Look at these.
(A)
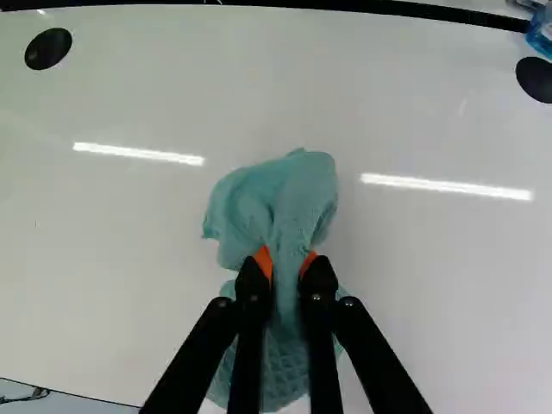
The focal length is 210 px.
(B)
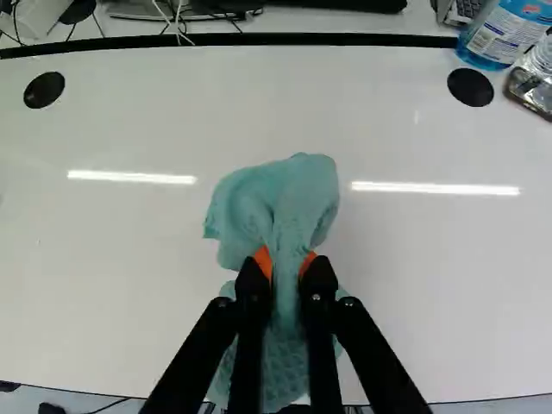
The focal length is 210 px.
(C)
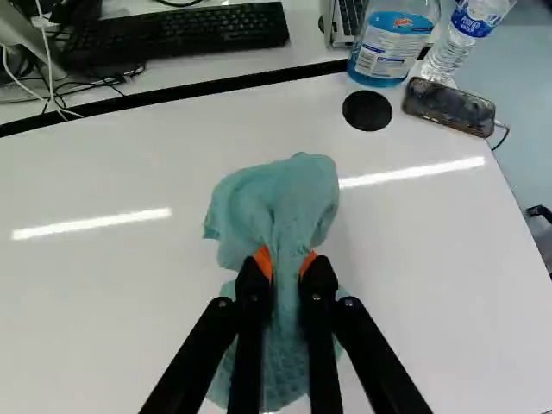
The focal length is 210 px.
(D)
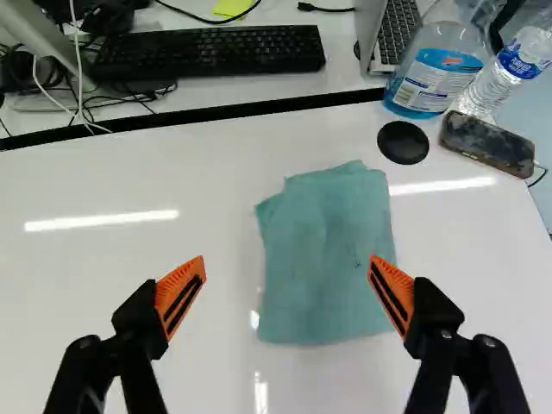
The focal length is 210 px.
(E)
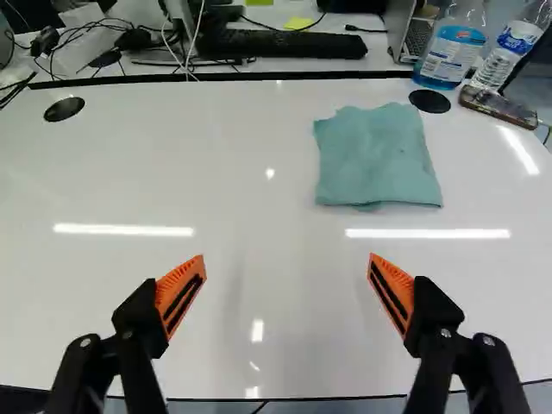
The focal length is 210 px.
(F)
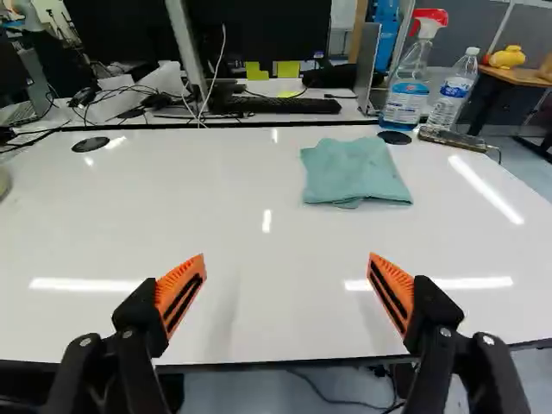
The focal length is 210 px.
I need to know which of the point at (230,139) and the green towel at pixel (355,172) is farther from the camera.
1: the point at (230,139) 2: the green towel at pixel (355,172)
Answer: 1
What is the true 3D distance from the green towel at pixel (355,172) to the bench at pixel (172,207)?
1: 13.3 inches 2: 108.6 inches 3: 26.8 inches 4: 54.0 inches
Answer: 1
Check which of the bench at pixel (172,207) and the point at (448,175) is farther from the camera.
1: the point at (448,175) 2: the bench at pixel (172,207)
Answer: 1
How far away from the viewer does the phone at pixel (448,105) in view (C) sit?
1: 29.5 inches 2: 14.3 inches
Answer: 2
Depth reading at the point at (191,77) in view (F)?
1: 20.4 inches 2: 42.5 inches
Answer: 1
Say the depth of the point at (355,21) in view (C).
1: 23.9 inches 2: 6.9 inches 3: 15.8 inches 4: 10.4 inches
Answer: 3
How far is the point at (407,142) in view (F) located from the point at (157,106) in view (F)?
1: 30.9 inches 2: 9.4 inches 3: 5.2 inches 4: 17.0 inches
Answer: 1
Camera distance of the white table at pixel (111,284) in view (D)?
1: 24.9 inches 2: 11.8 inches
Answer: 2
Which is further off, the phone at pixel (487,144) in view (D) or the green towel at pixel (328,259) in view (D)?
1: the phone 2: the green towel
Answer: 1
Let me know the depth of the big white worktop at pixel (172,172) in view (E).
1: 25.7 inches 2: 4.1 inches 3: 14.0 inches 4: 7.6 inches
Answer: 3
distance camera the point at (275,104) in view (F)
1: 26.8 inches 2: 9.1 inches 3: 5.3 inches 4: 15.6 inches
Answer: 1
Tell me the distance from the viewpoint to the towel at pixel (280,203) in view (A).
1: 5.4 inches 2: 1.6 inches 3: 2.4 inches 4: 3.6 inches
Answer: 1
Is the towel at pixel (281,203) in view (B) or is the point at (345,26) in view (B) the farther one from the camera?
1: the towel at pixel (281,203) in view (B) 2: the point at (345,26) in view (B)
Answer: 2
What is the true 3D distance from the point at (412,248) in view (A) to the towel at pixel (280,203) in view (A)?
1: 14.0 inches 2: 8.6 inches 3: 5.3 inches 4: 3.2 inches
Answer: 2
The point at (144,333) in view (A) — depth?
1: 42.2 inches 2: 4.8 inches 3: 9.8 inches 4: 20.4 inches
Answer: 3
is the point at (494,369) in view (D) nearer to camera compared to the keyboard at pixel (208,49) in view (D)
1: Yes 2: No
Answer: 1
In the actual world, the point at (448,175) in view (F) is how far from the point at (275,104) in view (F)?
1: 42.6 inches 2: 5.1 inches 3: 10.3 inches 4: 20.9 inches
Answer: 4
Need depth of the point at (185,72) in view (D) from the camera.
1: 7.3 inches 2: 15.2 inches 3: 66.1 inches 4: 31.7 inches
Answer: 2
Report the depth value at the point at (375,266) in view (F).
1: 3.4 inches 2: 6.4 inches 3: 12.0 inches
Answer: 2
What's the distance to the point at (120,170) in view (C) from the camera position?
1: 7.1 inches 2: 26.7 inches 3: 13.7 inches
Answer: 3
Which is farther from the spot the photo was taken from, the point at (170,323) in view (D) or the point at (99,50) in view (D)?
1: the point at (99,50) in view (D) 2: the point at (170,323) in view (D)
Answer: 1
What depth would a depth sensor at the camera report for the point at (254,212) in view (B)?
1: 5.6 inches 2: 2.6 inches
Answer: 1
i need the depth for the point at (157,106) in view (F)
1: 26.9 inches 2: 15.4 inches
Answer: 1
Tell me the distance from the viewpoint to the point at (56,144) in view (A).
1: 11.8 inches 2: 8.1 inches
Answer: 1
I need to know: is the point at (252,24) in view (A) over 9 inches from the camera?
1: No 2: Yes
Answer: 2
